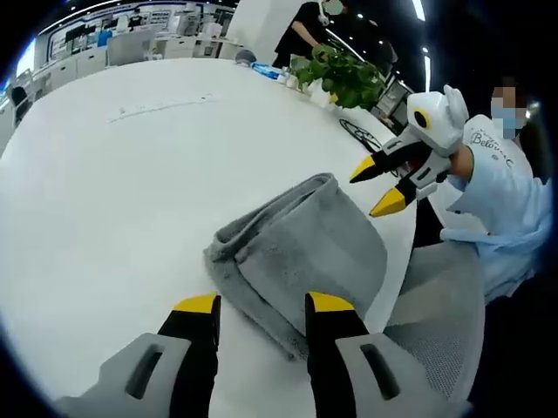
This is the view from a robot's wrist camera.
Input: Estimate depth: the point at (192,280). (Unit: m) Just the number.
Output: 0.156
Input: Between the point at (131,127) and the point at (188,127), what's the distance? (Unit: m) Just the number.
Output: 0.114
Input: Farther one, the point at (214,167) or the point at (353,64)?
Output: point at (353,64)
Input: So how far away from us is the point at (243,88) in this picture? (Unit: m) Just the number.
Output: 0.497
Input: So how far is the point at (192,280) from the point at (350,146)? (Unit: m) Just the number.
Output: 0.557
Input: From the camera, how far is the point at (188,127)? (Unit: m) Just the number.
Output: 0.282
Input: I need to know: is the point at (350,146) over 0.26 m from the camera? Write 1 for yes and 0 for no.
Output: 1
